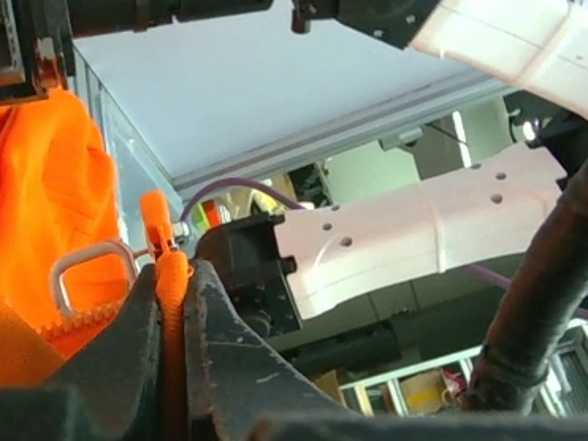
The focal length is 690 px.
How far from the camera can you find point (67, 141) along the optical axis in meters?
0.483

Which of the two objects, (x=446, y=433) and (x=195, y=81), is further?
(x=195, y=81)

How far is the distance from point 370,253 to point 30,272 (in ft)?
0.741

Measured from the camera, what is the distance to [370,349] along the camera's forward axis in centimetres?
453.9

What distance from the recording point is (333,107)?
87.1 centimetres

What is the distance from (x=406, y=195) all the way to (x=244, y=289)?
13.0 centimetres

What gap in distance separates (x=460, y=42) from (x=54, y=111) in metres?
0.274

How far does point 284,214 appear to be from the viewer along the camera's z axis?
50.5 centimetres

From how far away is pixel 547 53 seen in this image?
1.300 ft

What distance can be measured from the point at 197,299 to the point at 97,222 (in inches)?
16.64

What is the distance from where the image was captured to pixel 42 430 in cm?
3.2

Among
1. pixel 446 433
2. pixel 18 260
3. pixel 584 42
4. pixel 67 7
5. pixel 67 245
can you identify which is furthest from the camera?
pixel 67 245

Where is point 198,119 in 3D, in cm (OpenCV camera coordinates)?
(-11.6, -12.2, 81.9)

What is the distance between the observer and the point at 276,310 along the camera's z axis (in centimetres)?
48.4

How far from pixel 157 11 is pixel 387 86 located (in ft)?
1.885

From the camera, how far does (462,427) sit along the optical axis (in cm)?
3.5

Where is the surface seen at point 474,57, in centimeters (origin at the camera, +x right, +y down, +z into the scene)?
(9.5, -8.8, 38.5)

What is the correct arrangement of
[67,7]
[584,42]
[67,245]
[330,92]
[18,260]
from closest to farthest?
[67,7]
[18,260]
[584,42]
[67,245]
[330,92]

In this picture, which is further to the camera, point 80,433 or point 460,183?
point 460,183

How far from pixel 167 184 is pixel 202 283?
0.733m

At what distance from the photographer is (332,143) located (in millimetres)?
887

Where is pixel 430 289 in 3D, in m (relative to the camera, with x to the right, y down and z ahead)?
(0.925, 0.476, 5.037)
